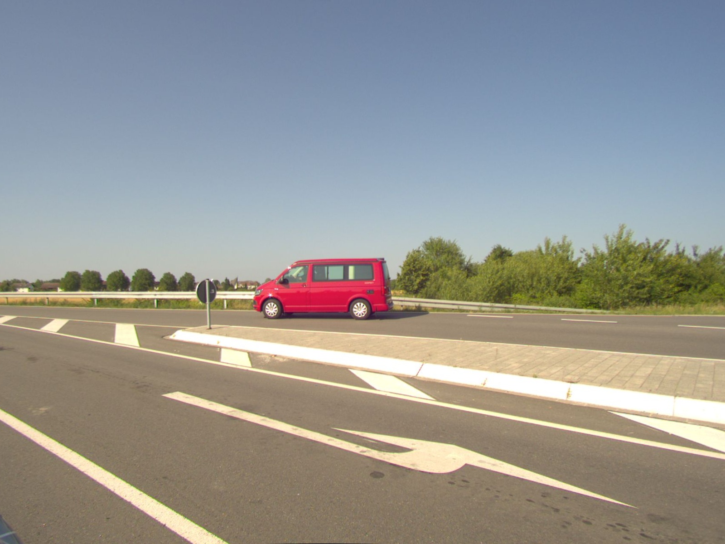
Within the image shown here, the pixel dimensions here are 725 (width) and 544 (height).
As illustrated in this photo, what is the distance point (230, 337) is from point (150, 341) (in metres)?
2.10

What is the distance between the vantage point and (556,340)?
10390 mm

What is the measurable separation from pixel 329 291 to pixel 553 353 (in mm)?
8125

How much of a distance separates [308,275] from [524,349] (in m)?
8.45

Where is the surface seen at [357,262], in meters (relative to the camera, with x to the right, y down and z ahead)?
(-0.19, -0.30, 14.62)

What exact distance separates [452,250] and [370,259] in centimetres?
5658

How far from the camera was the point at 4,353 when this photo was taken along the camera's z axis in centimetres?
872

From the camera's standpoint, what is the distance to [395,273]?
1439 cm

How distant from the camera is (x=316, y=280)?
15.0 metres

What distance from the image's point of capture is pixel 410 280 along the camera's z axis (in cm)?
1503

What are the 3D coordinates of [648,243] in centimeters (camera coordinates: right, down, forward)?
(2083, -201, 3486)

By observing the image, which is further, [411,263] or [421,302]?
[411,263]

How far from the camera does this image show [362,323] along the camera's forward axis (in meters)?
14.2

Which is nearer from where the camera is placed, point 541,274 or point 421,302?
point 421,302

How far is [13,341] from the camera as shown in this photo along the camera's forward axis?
10.6 metres

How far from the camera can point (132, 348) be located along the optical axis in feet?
30.4

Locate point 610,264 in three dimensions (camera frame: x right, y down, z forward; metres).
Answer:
(16.27, -0.48, 31.25)

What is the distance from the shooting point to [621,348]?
9465 mm

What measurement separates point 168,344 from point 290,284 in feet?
18.1

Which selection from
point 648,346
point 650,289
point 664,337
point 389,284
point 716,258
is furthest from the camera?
point 716,258

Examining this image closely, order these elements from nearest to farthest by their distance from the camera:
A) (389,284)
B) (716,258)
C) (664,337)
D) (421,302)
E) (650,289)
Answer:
(664,337) < (389,284) < (421,302) < (650,289) < (716,258)

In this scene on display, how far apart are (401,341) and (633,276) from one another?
2617 cm

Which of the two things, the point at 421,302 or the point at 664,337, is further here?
the point at 421,302
